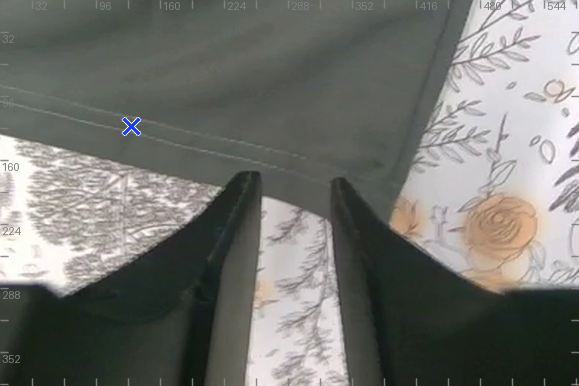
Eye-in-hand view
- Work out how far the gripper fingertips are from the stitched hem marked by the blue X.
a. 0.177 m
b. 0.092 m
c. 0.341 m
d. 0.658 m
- b
